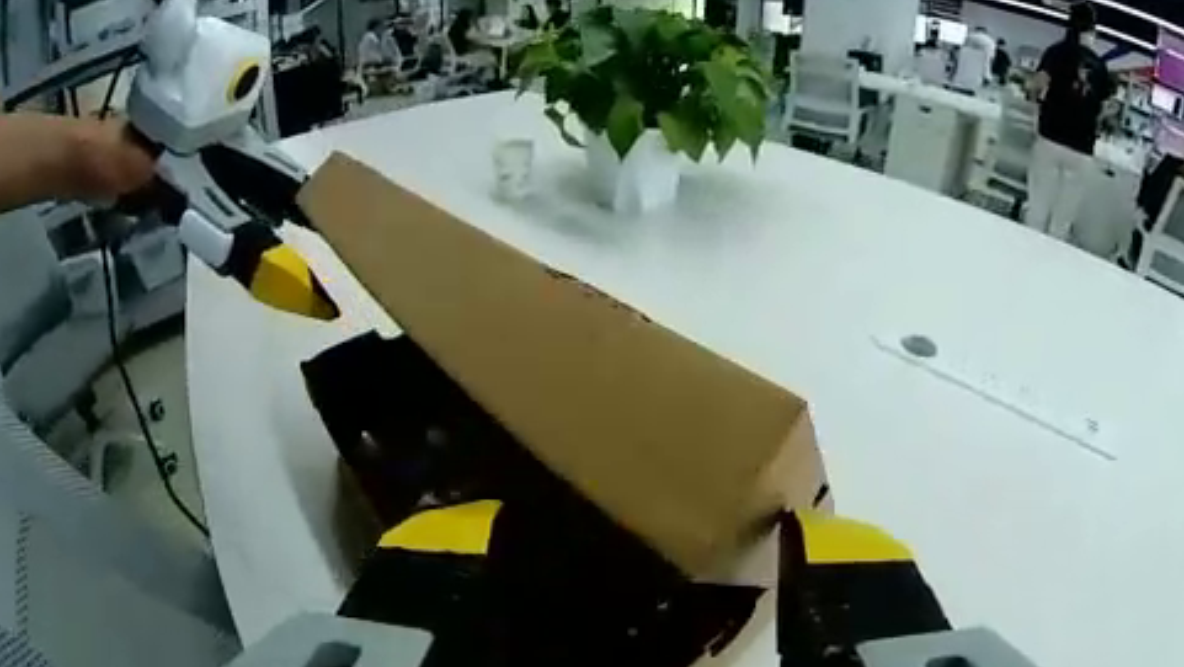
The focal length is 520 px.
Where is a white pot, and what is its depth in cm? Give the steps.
Pixel: (631, 185)
Endpoints: (592, 178), (679, 166)
Span in pixels = sqrt((679 - 592)^2 + (178 - 166)^2) = 88 px
Real span ≈ 13.1 cm
Depth = focal length * real span / span in pixels = 520 * 13.1 / 88 = 77.4 cm
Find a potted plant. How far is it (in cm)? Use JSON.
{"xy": [663, 89], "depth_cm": 63.4}
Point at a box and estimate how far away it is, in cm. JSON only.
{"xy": [680, 446], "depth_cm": 10.7}
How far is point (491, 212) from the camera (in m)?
0.747
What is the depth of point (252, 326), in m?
0.457
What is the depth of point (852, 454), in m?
0.351
